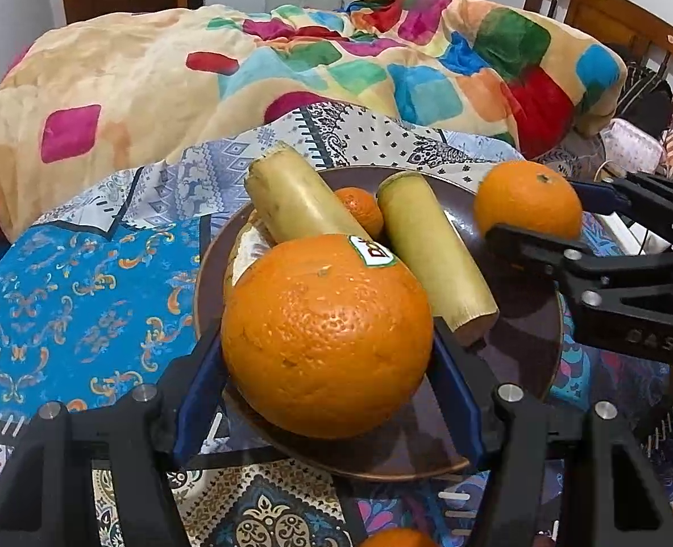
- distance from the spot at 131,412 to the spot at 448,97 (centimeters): 53.9
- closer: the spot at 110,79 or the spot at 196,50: spot at 110,79
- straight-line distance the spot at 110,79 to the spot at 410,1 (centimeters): 73.1
